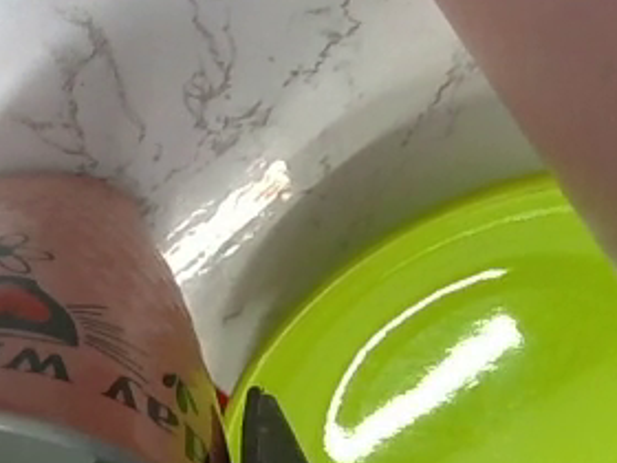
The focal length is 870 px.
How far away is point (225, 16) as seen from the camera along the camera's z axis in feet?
0.542

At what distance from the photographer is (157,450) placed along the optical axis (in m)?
0.094

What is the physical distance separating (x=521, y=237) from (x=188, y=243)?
6.9 cm

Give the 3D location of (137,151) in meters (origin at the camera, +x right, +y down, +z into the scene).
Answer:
(-0.035, -0.016, 0.174)

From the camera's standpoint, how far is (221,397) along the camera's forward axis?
205 mm

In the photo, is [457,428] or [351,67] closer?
[351,67]

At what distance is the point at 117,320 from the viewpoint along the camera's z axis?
4.40 inches

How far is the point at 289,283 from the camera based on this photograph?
0.194 m

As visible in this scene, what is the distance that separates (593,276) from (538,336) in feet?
0.061

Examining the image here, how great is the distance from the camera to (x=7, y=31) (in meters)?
0.159

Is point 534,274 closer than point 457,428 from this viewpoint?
Yes

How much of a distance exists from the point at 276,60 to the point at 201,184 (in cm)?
2.9

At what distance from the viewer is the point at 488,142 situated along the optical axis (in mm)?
187

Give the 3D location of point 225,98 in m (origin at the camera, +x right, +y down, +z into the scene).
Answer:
(-0.017, -0.026, 0.172)

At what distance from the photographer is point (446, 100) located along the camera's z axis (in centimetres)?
18.1

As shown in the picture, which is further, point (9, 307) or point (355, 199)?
point (355, 199)

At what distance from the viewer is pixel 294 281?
0.194 meters

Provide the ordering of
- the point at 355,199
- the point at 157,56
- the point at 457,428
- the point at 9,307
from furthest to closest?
the point at 457,428 > the point at 355,199 > the point at 157,56 > the point at 9,307

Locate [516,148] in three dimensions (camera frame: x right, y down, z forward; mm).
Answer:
(43, -17, 189)

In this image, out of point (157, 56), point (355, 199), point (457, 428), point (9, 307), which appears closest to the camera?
point (9, 307)

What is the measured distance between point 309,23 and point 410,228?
0.143ft

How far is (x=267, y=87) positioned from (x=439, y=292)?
58 mm

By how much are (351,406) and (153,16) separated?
0.099m
